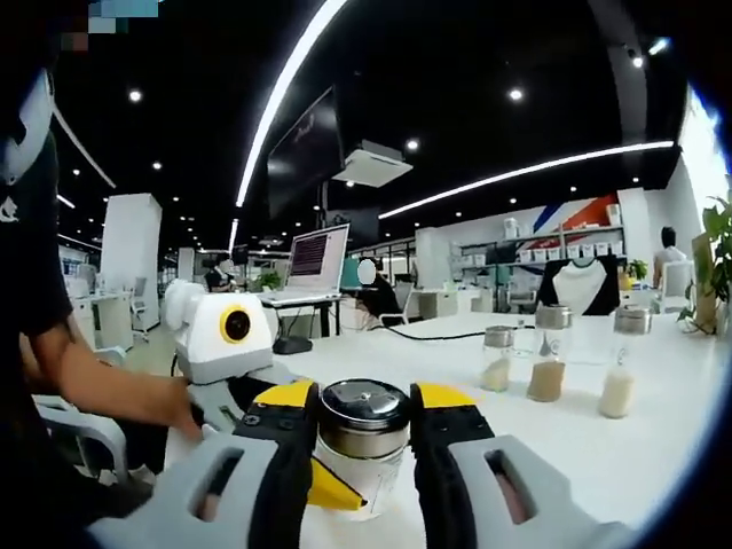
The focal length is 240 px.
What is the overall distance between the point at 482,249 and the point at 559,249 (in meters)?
1.850

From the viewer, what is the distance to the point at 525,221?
14.601 feet

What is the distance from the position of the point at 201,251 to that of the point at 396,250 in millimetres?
5168

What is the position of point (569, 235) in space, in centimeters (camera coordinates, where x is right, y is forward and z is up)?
(398.7, 343.8, 76.3)

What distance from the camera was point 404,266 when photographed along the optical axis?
5.874 m

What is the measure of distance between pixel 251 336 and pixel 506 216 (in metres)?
5.772

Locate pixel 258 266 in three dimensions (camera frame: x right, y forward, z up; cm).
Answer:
(-268.2, 562.3, 20.1)

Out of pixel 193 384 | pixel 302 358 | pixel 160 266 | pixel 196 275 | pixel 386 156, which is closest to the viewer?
pixel 193 384

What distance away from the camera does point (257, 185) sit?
4165mm

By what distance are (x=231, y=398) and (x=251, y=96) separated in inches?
117.32

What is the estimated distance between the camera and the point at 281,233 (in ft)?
18.105

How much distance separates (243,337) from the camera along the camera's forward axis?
157 millimetres

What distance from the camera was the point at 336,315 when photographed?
202.2cm

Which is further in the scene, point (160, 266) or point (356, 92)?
point (160, 266)

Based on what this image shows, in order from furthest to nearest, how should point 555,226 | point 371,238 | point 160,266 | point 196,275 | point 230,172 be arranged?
1. point 196,275
2. point 160,266
3. point 555,226
4. point 230,172
5. point 371,238

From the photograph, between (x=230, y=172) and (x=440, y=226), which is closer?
(x=230, y=172)

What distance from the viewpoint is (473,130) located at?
2.643 metres

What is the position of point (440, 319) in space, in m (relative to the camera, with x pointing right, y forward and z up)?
(0.311, 0.968, -0.187)

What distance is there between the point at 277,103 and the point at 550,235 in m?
5.056

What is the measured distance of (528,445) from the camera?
14.5cm

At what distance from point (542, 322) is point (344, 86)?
2.806m

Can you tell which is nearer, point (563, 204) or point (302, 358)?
point (302, 358)

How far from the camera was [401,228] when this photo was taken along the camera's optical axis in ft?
19.611
